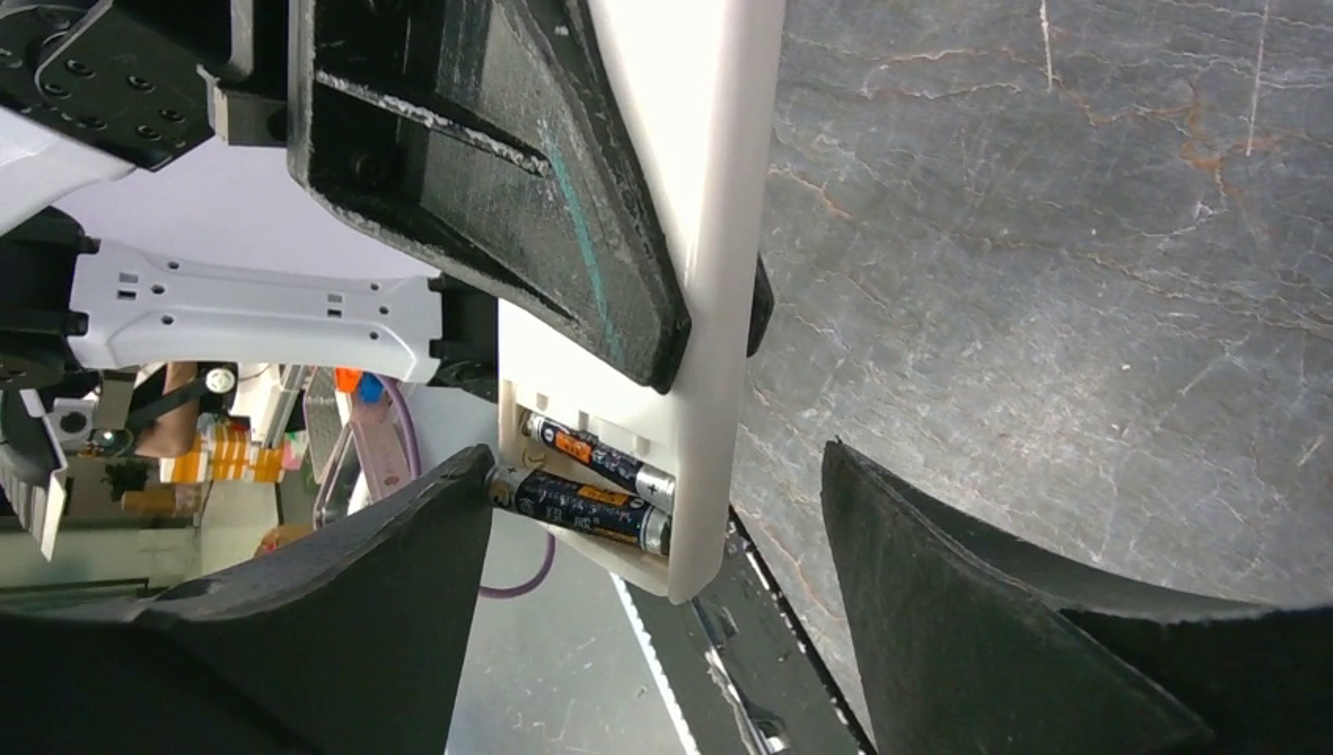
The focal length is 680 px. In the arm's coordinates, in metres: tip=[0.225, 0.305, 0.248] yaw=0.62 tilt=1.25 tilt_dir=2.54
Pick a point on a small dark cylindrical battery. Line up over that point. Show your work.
Small dark cylindrical battery: at (626, 471)
Going straight down, the gripper lands at: (656, 457)
Gap right in the picture ~ 0.015 m (measured parallel to the ground, though from here the point appears left of the landing spot)
Gap up in the picture ~ -0.005 m
Picture right, in the arm's axes = (cos(yaw), sin(yaw)) = (cos(0.62), sin(0.62)) = (0.814, 0.581)
Picture up, in the arm's axes = (-sin(yaw), cos(yaw)) = (-0.581, 0.814)
Move = gap right * picture right + gap up * picture up = 0.015 * (0.814, 0.581) + (-0.005) * (-0.581, 0.814) = (0.015, 0.005) m
New position = tip + move = (0.225, 0.305) + (0.015, 0.005) = (0.240, 0.310) m
Distance to move = sqrt(0.015**2 + 0.005**2) = 0.016 m
Lined up before the move (within 0.02 m)? 0.016 < 0.02, so yes
